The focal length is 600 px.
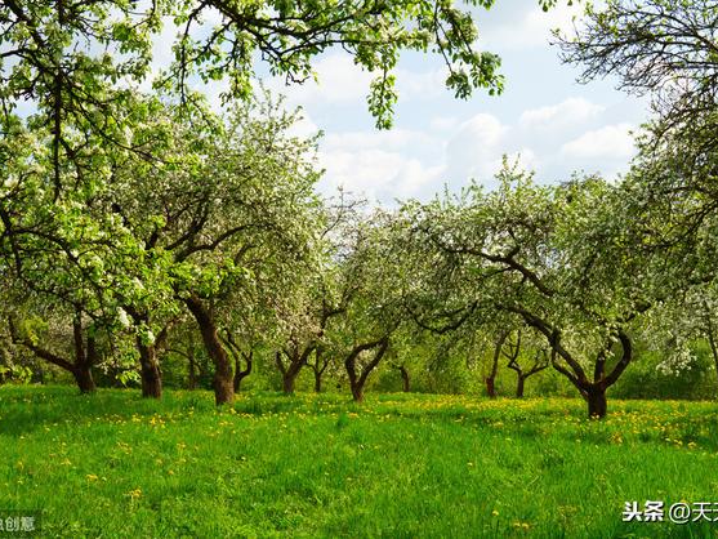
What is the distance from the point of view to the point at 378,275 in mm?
28673

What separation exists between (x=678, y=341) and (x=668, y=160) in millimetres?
18963

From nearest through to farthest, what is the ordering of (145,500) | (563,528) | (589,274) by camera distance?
(563,528), (145,500), (589,274)

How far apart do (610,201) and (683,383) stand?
4425 centimetres

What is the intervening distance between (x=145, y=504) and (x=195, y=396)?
15.3m

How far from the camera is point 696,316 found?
81.7 ft

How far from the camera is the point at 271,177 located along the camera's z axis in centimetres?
1970

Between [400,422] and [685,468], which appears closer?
[685,468]

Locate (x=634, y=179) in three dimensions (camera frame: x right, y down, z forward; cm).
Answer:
(687, -223, 1480)

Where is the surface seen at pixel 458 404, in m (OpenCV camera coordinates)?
(4.33, 5.87, 26.14)

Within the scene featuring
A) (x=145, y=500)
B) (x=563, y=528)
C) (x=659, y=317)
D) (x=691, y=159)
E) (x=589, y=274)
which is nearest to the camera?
(x=563, y=528)

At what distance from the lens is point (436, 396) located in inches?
1381

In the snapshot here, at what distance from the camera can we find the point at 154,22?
8.49 m

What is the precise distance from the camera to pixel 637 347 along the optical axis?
56.6 meters

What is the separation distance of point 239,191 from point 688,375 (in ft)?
156

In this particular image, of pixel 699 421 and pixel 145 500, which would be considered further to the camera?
pixel 699 421

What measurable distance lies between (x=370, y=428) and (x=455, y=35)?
10626 mm

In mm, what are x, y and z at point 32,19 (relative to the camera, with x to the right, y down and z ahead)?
(-4017, -3076, 7576)

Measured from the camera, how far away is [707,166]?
12.3 metres

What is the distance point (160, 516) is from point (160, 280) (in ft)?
11.4

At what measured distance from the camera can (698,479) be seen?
937 centimetres

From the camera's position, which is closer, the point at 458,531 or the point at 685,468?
the point at 458,531

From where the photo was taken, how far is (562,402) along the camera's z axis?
28.8 m
